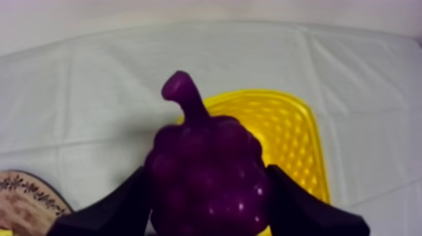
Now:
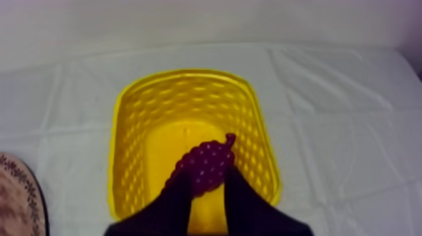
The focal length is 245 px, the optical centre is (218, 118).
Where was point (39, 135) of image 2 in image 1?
[56, 146]
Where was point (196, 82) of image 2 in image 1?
[253, 99]
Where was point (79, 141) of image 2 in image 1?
[108, 153]
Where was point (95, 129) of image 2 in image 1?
[125, 137]
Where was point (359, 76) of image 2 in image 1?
[384, 70]
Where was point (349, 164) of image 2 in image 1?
[369, 166]
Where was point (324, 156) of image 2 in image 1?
[350, 159]
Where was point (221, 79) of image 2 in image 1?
[280, 99]
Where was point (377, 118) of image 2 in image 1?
[394, 118]
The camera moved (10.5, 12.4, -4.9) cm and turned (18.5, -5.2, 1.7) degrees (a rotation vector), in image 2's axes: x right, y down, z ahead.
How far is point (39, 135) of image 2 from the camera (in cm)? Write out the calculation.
In image 1: (56, 146)
Lens distortion: too large to triangulate
Estimated depth ≈ 36.3 cm
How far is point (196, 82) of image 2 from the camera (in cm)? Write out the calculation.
In image 1: (253, 99)
Lens distortion: small
With the camera's turn undone = (253, 99) rotated by (-18.5, 5.2, -1.7) degrees = (278, 178)
Disparity in y = 178 − 82 = 96 px
Pixels from centre = 178 − 118 = 60 px
Depth = (focal length × move down − pixels from centre × move ahead) / disparity = (245 × 12.4 − 60 × (-4.9)) / 96 = (3038 − (-294)) / 96 = 3332 / 96 = 34.7 cm
